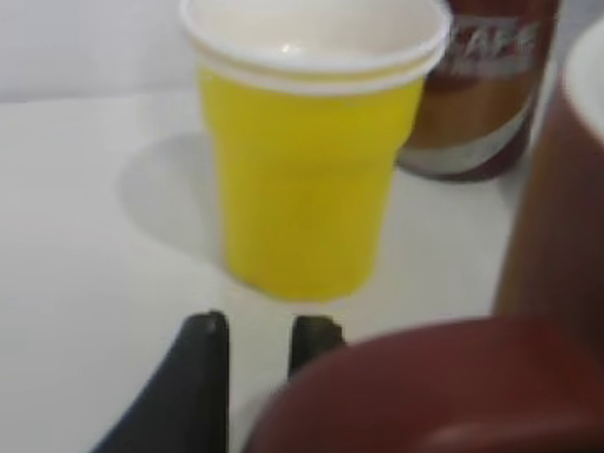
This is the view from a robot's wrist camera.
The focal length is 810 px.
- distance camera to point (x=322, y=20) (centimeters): 24.2
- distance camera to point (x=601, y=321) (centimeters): 8.5
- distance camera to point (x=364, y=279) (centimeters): 24.9
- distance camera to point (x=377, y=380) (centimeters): 7.8
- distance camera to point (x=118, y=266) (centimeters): 24.8
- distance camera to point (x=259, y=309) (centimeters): 23.7
